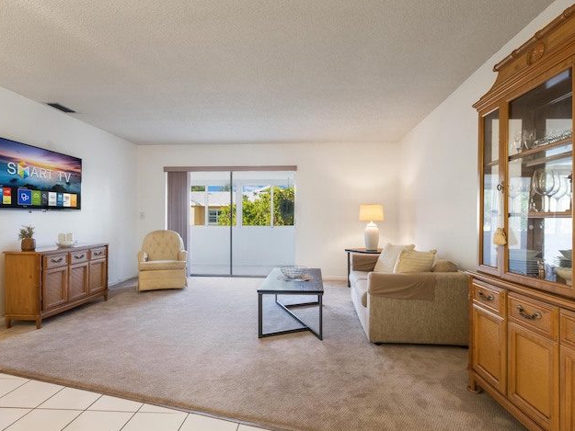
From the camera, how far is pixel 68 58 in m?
2.73

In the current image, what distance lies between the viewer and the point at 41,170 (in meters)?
3.82

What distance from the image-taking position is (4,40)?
2452 mm

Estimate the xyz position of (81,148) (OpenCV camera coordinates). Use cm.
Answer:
(-302, -99, 462)

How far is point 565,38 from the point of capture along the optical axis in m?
1.48

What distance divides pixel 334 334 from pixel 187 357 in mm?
1391

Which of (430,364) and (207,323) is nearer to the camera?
(430,364)

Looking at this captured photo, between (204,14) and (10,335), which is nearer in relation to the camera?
(204,14)

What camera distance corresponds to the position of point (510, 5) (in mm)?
2067

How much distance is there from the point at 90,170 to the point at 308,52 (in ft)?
12.8

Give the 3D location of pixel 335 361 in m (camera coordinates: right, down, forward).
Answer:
(0.39, 1.18, 2.57)

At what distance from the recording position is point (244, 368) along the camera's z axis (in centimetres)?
244

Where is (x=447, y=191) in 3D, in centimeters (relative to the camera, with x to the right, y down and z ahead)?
(184, -28, 366)

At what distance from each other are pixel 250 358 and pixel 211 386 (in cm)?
48

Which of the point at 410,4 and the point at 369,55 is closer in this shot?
the point at 410,4

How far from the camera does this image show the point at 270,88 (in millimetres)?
3389

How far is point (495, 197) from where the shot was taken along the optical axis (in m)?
2.03

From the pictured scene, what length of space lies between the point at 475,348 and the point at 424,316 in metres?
0.72

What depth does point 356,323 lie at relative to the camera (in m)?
3.48

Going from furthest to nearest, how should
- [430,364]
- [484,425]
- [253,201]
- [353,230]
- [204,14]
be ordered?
[253,201], [353,230], [430,364], [204,14], [484,425]

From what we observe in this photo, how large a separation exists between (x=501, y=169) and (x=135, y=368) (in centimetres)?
293

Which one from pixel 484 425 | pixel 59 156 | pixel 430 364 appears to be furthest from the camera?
pixel 59 156

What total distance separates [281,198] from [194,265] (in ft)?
8.85
